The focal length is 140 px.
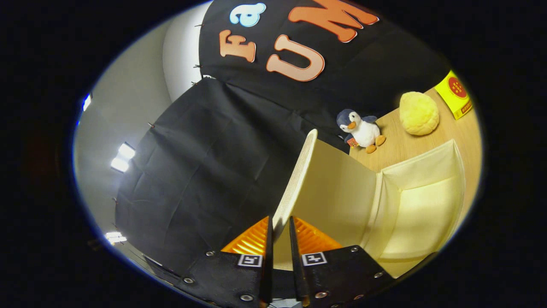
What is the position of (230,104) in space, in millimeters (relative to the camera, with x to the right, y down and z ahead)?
(-352, -468, 919)

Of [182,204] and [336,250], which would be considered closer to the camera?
[336,250]

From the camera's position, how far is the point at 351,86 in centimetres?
57.1

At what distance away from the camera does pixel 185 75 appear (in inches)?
40.07

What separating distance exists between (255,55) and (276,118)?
0.541m

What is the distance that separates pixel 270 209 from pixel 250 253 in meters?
0.820

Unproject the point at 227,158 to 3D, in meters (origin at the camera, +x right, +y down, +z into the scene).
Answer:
(-0.318, -0.011, 0.840)

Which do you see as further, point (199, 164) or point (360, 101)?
point (199, 164)

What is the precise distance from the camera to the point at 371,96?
1.814 feet

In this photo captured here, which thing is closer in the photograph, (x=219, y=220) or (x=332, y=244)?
(x=332, y=244)

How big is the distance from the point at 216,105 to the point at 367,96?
39.36 inches

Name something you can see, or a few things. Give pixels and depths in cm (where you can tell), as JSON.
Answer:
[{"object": "yellow packet", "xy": [455, 94]}, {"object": "cream box", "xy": [427, 205]}, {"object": "wooden table", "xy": [406, 145]}, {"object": "round yellow plush", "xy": [419, 113]}, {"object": "small plush penguin", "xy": [361, 129], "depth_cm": 49.6}]

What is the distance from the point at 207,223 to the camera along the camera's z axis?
2.251 ft

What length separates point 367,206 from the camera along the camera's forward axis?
223 mm

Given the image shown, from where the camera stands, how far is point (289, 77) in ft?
2.310

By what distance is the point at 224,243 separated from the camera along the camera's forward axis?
0.681 m

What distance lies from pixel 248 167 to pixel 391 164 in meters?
0.765

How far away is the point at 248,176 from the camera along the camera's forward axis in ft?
2.800
